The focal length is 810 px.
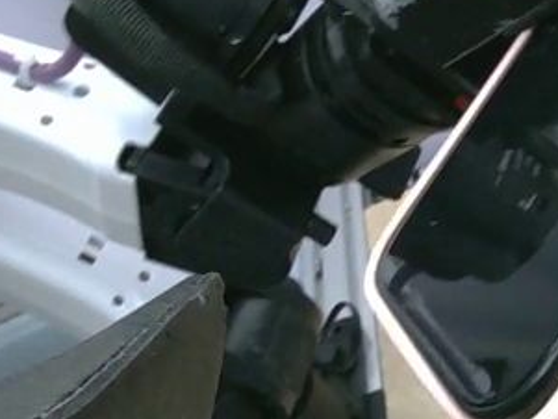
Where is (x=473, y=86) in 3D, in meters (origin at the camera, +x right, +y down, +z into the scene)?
(0.043, -0.027, 0.174)

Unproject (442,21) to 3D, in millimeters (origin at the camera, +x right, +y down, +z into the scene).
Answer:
(34, -39, 161)

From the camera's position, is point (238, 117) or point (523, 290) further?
point (238, 117)

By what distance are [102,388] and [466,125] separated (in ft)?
0.294

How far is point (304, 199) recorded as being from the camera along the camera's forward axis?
29.7 centimetres

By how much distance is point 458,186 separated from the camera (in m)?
0.144

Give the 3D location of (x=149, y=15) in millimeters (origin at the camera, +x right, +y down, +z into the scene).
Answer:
(-38, -59, 251)

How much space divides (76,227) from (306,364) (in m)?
0.143

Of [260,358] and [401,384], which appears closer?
[260,358]

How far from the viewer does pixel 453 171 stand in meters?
0.150

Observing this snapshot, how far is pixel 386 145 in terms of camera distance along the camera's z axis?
255mm

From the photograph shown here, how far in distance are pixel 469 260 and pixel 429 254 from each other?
1.3 cm

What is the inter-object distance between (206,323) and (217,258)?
175 mm

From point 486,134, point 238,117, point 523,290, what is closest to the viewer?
point 523,290

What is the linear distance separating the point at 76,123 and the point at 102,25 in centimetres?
7.4

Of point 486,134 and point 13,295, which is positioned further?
point 13,295

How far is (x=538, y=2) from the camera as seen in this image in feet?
0.481

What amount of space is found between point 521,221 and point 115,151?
21.6 centimetres

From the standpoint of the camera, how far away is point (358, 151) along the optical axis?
265 millimetres

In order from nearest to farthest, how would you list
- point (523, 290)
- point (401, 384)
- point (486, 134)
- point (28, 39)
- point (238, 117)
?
point (523, 290)
point (486, 134)
point (238, 117)
point (401, 384)
point (28, 39)

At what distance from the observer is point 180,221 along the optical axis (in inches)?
12.22

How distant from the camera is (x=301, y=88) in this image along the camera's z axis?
0.839 ft

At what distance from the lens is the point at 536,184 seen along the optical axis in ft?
0.399
